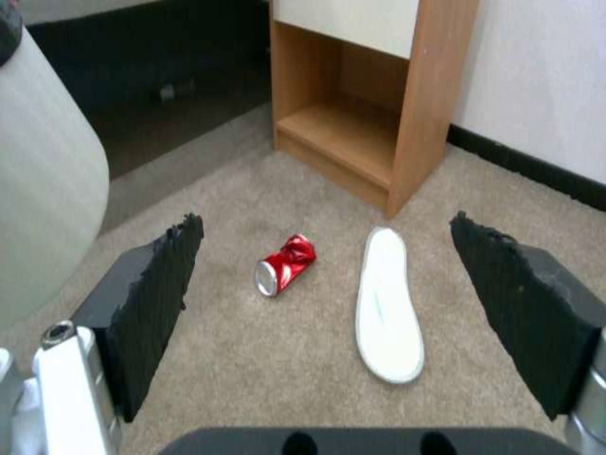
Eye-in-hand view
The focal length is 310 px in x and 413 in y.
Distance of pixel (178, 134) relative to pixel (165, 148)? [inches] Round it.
2 in
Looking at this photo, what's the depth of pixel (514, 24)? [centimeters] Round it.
75 cm
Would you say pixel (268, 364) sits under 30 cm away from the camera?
no
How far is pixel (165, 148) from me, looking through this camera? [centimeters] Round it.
92 cm
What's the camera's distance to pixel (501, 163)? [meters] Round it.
0.86 m
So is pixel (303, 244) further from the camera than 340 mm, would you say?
yes
